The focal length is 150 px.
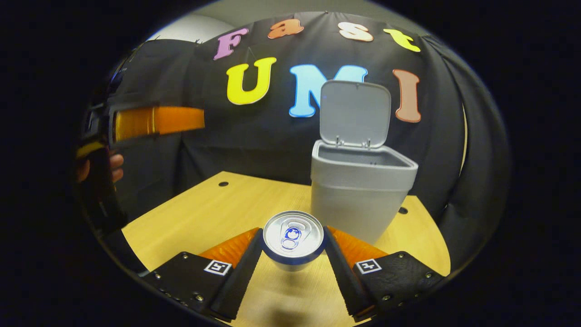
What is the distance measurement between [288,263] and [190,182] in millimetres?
1095

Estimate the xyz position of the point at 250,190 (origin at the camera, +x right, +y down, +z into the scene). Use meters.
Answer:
(-0.181, 0.110, 0.596)

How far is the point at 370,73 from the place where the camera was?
43.4cm

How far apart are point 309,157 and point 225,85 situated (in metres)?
0.669

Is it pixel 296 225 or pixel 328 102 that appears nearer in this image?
pixel 296 225

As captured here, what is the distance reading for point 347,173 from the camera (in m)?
0.206

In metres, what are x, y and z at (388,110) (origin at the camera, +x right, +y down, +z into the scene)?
(0.254, -0.172, 0.294)

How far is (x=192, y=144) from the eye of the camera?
0.814m

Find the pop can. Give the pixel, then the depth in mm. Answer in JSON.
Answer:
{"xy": [293, 236], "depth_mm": 128}

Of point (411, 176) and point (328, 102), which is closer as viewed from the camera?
point (411, 176)

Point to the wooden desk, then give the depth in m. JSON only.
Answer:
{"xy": [213, 214], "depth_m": 0.421}

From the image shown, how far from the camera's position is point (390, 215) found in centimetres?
22.8

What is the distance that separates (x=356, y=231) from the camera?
0.254 metres

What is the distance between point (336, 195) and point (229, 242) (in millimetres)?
179

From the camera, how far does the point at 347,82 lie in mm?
285

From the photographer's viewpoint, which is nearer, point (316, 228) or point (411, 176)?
point (316, 228)

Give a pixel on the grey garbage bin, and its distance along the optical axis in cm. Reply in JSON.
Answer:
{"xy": [361, 181], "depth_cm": 20.5}

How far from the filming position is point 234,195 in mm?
552

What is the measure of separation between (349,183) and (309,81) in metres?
0.553

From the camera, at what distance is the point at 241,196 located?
0.549 metres
